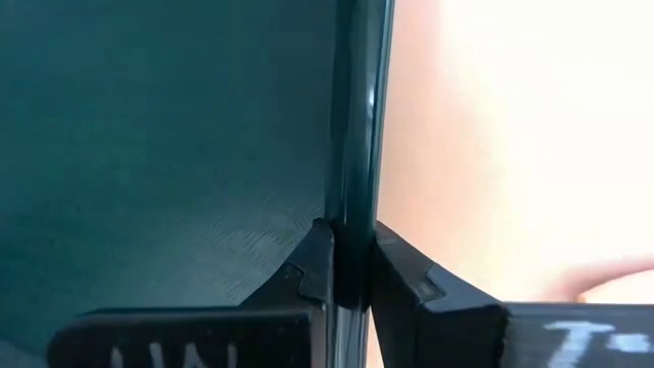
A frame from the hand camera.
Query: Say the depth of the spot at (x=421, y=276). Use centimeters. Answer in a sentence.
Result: Along the camera's viewing axis, the spot at (x=421, y=276) is 6.9 cm out.
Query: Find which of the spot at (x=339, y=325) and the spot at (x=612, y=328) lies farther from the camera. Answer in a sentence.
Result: When the spot at (x=339, y=325) and the spot at (x=612, y=328) are compared by camera distance, the farther is the spot at (x=339, y=325).
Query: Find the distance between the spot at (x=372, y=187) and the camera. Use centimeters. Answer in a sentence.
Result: The camera depth at the spot at (x=372, y=187) is 9.2 cm.
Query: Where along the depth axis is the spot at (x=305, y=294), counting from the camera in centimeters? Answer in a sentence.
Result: From the lens, the spot at (x=305, y=294) is about 6.1 cm away.
